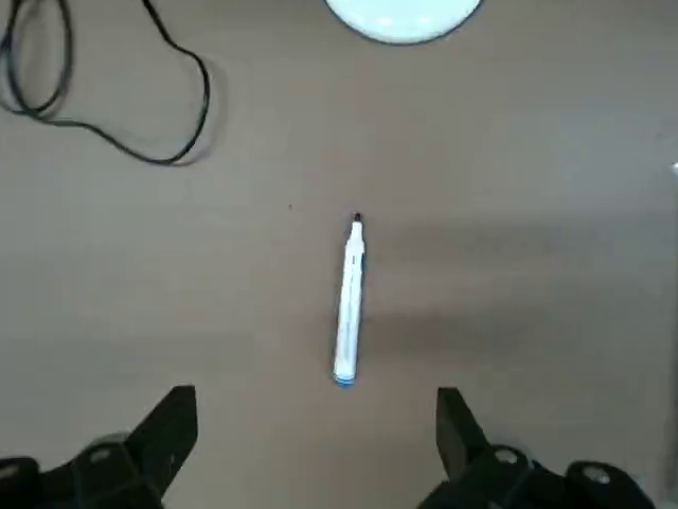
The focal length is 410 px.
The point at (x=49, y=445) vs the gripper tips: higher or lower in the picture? lower
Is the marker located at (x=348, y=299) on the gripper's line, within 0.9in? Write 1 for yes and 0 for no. 1
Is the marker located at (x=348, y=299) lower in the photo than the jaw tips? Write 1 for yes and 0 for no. 0
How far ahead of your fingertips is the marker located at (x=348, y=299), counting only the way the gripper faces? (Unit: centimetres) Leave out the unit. 17.2
